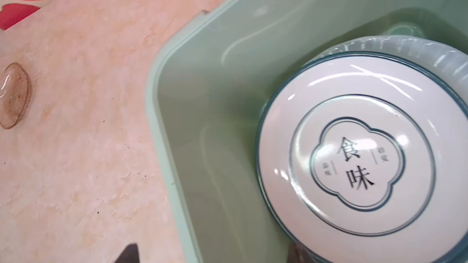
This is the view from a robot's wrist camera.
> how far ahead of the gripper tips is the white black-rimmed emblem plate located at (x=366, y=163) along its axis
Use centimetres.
About 13.4 cm.
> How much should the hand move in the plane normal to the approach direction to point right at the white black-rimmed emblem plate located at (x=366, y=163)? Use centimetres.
13.5 cm right, 6.4 cm down.
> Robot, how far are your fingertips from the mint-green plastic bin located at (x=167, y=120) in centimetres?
About 12.2 cm.
